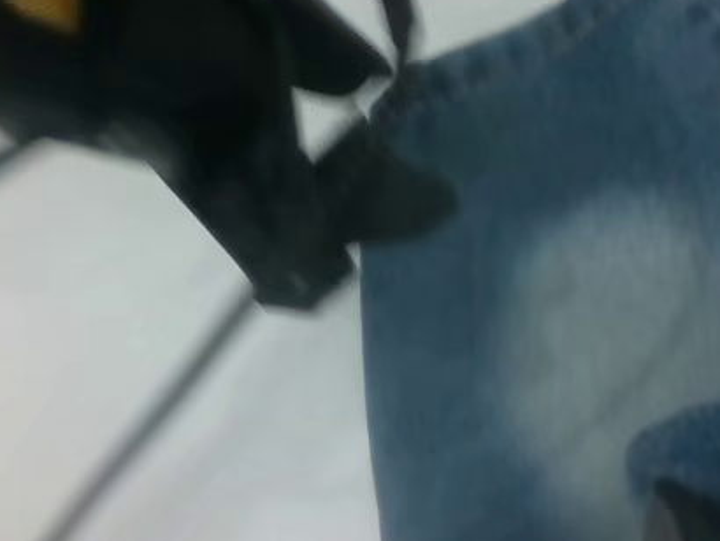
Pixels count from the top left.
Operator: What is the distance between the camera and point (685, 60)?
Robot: 371 mm
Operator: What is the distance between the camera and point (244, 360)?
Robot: 449 mm
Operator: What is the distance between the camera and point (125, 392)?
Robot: 485 mm
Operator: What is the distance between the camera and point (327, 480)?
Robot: 406 mm
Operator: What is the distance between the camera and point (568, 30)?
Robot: 403 mm
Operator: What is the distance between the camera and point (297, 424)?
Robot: 423 mm
